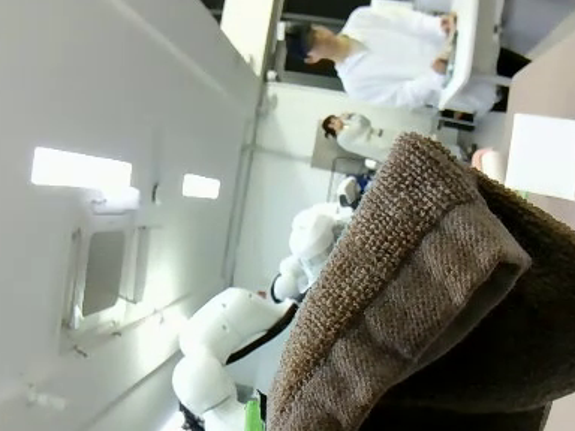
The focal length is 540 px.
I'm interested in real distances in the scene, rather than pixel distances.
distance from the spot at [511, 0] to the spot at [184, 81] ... 262cm
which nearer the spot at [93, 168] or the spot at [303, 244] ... the spot at [303, 244]
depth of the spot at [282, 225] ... 565cm
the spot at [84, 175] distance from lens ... 280cm
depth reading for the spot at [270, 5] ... 542cm
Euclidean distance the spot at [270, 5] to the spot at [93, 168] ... 331cm
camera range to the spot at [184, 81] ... 386cm
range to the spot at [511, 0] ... 389cm
